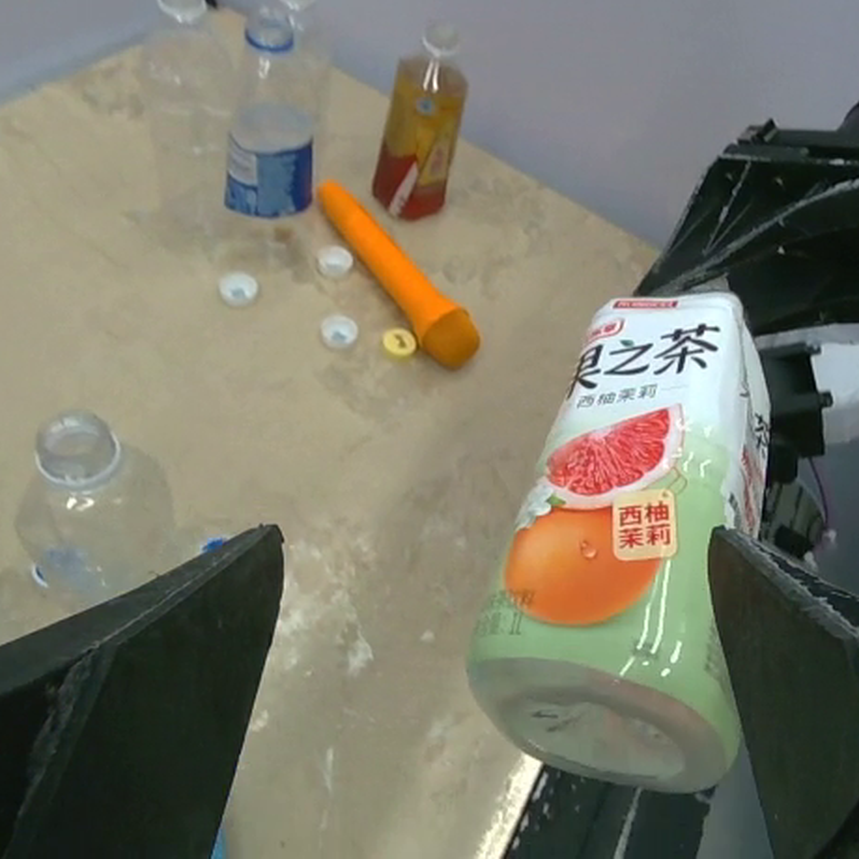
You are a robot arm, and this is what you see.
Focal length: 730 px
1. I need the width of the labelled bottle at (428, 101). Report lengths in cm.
I'd estimate 6.4 centimeters.
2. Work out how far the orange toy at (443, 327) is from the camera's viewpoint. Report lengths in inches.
Maybe 24.0 inches.
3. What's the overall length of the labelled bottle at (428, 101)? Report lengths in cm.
Around 18.2 centimeters, longest side.
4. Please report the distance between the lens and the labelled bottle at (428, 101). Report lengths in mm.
I'd say 633 millimeters.
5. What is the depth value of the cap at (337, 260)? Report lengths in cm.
I'd estimate 66.4 centimeters.
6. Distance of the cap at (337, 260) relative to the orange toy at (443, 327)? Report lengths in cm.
About 13.6 centimeters.
